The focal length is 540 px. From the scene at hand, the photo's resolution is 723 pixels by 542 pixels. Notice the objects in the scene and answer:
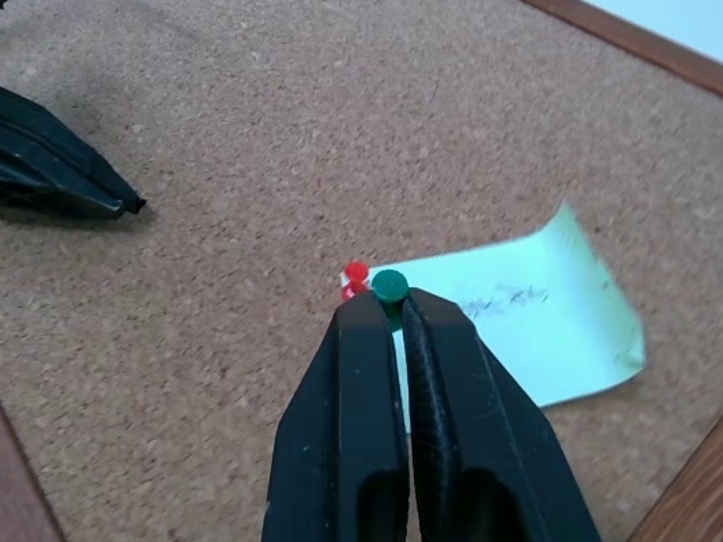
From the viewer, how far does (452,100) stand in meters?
0.208

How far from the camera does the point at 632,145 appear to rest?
19.5cm

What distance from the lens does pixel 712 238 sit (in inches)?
6.74

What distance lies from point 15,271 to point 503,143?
169mm

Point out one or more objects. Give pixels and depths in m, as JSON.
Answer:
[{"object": "green pushpin", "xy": [387, 289], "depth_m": 0.099}, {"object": "green note", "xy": [526, 313], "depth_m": 0.153}]

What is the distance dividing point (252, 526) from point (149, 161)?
5.06 inches

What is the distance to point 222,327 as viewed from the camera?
150 millimetres

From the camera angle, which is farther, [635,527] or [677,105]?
[677,105]

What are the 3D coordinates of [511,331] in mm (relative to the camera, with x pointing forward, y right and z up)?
(150, 41, -17)

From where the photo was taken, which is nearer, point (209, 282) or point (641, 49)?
point (209, 282)

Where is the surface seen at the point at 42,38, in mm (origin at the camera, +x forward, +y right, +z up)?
(232, -145, 106)

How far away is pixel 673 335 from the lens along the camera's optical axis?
151 millimetres

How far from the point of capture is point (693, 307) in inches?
6.17

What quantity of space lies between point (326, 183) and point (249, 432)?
0.087m

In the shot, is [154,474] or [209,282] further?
[209,282]

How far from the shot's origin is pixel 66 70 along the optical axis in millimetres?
218

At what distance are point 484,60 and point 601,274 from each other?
0.361ft

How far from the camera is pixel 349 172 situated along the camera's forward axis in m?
0.185
